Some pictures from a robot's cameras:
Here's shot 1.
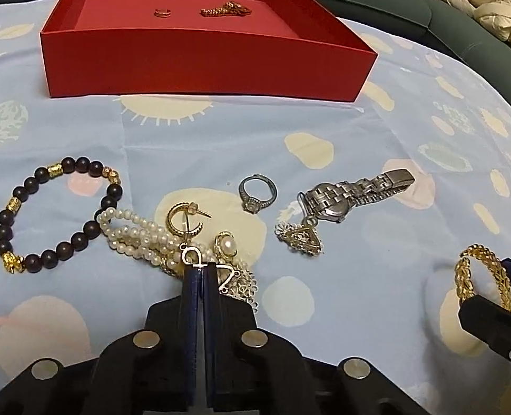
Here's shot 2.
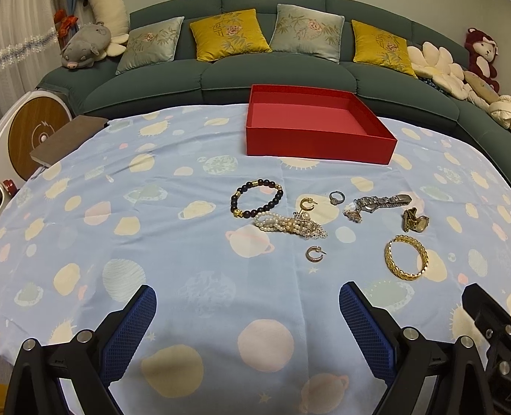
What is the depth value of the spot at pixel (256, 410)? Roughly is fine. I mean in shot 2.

12 centimetres

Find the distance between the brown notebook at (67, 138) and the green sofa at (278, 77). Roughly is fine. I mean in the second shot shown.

83 centimetres

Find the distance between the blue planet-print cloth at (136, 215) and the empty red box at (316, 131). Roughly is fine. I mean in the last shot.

27 centimetres

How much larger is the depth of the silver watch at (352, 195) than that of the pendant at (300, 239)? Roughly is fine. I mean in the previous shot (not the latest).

3 centimetres

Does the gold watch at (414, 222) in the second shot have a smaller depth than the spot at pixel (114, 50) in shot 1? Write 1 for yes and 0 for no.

0

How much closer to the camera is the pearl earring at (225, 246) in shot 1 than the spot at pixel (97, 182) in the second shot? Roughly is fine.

17 centimetres

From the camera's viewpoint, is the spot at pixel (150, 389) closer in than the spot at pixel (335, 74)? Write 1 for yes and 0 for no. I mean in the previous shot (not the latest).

1

